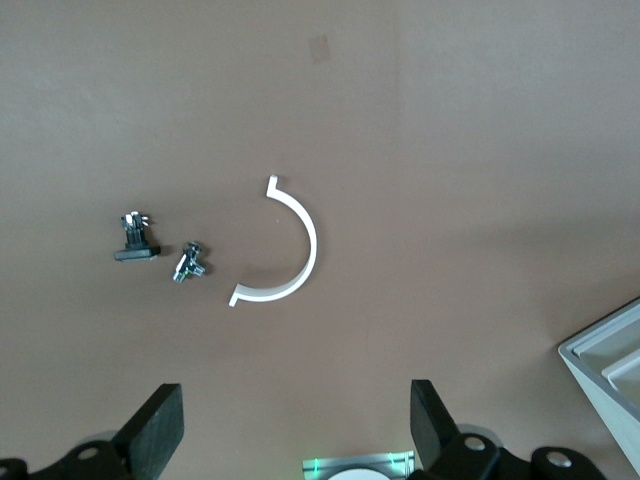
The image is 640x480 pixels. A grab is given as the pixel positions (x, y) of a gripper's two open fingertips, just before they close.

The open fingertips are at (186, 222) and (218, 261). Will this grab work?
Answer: No

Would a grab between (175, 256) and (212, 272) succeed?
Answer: Yes

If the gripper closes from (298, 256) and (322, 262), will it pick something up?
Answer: Yes

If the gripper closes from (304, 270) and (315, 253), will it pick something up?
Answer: No

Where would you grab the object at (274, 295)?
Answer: [[300, 258], [320, 265]]

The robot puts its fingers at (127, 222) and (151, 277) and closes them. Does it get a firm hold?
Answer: No

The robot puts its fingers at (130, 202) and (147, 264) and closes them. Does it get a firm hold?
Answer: Yes

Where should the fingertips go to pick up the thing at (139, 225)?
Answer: [[125, 208], [151, 264]]

